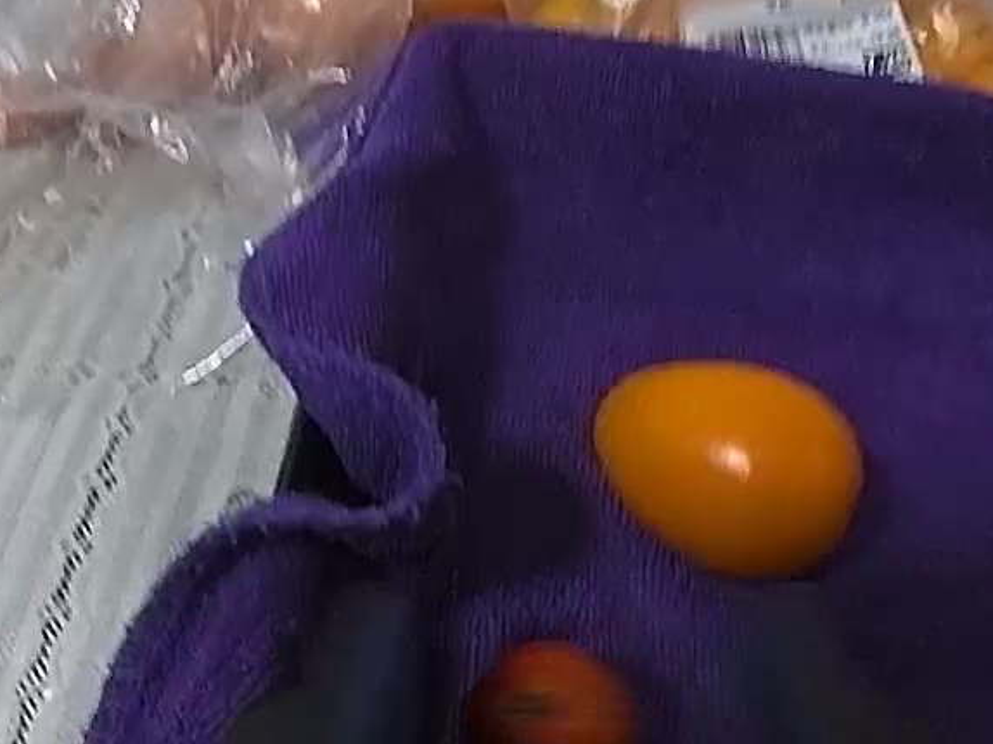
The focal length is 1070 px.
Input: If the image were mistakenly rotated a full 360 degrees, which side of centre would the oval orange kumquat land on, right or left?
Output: right
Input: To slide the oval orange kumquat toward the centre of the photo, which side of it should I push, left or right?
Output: right
